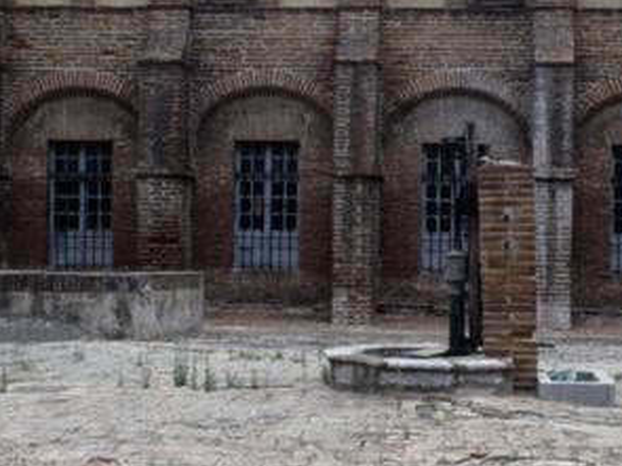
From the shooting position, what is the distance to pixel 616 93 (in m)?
19.4

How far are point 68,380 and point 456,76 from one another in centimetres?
1056

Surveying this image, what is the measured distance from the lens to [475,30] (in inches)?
785

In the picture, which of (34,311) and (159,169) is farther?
(159,169)

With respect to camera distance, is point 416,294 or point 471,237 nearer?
point 471,237

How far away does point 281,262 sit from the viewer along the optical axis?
20842mm

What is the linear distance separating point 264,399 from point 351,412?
1039mm

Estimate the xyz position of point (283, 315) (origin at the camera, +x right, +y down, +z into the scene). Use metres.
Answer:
(-0.45, 1.42, 20.60)

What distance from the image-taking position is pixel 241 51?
20646 millimetres

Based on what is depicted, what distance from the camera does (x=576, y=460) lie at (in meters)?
7.37

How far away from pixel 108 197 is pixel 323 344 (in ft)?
22.5

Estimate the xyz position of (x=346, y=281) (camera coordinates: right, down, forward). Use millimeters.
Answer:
(605, 803, 19568)

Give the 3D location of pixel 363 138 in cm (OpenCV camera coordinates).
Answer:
(89, -158, 1970)

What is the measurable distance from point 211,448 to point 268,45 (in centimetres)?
1347

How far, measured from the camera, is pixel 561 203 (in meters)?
18.9

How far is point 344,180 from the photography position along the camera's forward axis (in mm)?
19629

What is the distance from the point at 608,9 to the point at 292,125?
19.0 feet

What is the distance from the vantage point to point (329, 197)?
20528 millimetres

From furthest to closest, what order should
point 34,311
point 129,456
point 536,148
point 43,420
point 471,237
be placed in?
point 536,148 > point 34,311 > point 471,237 > point 43,420 > point 129,456

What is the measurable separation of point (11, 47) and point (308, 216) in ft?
19.5

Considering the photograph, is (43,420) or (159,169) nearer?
(43,420)

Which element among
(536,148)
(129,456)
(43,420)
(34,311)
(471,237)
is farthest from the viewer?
(536,148)

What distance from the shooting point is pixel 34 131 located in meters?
21.5
